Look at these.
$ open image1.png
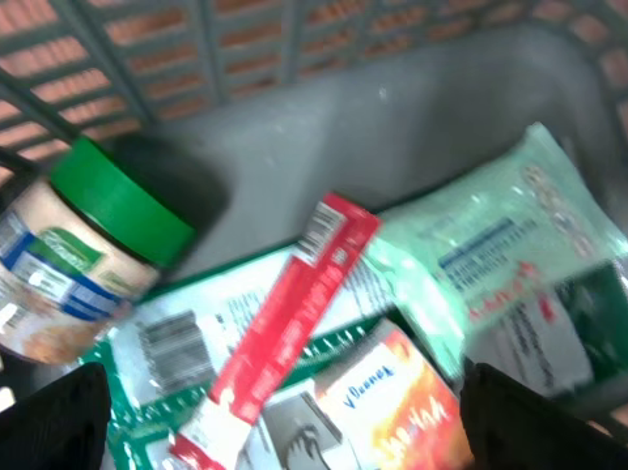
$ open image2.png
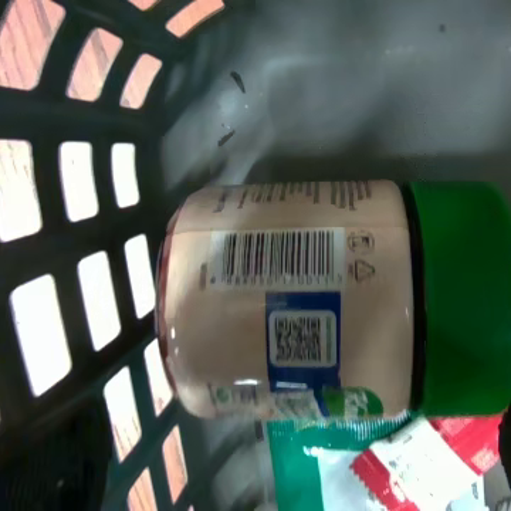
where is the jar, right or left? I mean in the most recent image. right
